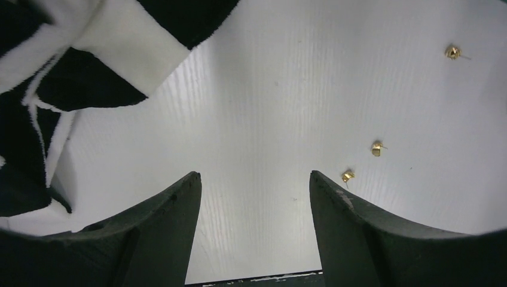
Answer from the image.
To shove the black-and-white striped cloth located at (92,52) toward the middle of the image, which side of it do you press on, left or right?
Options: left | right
left
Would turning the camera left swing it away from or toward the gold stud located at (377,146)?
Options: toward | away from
away from
